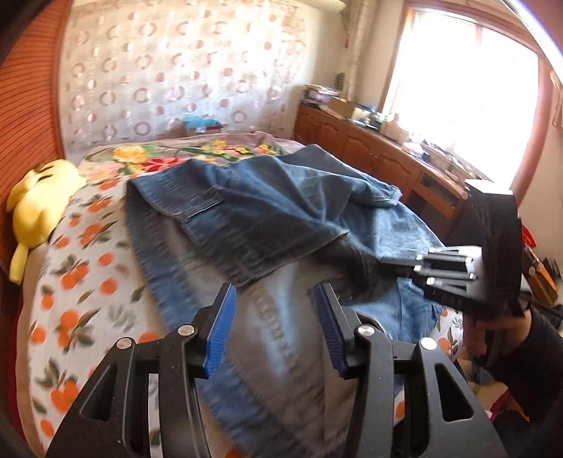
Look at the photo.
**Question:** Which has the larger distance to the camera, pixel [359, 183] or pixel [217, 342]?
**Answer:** Pixel [359, 183].

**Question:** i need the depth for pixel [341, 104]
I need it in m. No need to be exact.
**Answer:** About 1.57 metres.

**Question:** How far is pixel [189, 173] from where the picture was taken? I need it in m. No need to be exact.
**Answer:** About 0.29 metres.

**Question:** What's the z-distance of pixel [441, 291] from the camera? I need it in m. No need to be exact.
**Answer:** About 0.14 metres.

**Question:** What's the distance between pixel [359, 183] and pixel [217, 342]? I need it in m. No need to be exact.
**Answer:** About 0.31 metres.

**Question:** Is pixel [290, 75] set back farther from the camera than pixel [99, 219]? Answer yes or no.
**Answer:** Yes.

